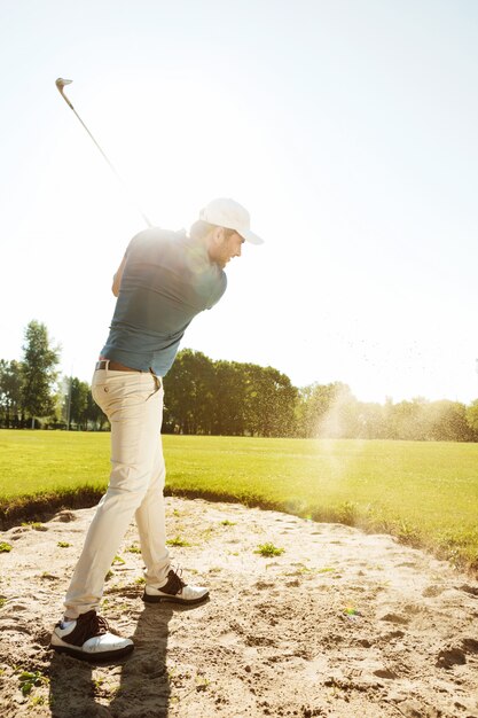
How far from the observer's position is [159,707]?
2568mm

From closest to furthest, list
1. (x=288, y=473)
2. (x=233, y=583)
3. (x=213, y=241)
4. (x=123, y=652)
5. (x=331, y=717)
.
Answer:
(x=331, y=717)
(x=123, y=652)
(x=213, y=241)
(x=233, y=583)
(x=288, y=473)

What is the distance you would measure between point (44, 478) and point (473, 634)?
8.08 m

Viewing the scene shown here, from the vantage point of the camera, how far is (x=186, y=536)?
636cm

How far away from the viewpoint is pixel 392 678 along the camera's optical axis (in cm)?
291

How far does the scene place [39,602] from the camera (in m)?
3.85

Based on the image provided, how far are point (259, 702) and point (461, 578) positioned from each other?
9.85 feet

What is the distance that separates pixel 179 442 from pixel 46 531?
26.4 m

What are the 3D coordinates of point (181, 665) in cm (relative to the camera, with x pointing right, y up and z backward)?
(-33, -178, -299)

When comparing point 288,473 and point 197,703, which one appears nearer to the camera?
point 197,703

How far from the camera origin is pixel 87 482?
9133 mm

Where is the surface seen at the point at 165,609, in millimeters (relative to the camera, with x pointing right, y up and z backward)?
(-553, -1889, -3893)

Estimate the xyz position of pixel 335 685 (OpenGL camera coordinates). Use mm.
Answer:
(525, -1777, -2812)

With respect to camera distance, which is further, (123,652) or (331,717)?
(123,652)

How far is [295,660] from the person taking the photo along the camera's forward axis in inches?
122

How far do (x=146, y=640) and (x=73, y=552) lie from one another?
2.53 meters

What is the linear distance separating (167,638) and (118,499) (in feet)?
3.16

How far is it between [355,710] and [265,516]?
521 centimetres

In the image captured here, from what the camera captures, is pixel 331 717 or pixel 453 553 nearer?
pixel 331 717

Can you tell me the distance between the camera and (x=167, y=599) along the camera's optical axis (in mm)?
3980

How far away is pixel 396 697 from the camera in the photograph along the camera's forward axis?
2.69 m

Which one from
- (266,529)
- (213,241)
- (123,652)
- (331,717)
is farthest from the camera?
(266,529)

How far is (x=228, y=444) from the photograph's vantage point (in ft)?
105
